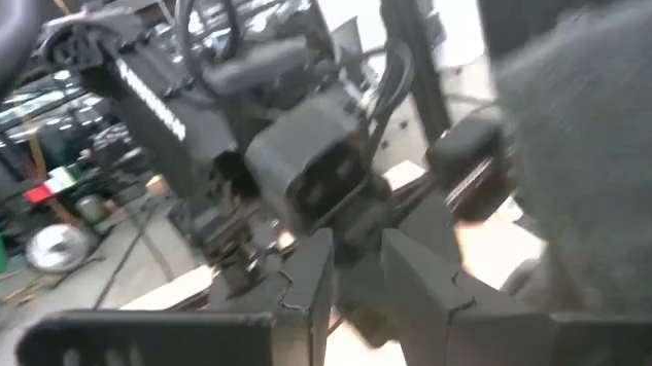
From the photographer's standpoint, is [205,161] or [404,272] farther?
[205,161]

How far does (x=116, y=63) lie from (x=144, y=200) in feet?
15.214

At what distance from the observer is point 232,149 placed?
244mm

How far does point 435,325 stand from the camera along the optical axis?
2.58 inches

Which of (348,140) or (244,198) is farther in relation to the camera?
(244,198)

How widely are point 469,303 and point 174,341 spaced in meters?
0.049

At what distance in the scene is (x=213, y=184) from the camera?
0.859 feet

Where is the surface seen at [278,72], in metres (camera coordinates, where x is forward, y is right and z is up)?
(0.193, -0.027, 0.064)

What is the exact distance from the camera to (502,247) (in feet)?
1.290

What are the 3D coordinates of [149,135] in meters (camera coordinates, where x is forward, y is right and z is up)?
(0.385, -0.203, 0.055)

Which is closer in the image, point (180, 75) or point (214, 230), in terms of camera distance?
point (180, 75)

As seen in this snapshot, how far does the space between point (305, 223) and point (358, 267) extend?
0.032 m

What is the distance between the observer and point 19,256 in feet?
13.195

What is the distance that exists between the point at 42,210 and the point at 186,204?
475.7 cm

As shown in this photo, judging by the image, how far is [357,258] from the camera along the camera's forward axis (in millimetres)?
149

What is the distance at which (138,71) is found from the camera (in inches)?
12.09

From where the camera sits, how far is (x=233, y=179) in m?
0.252
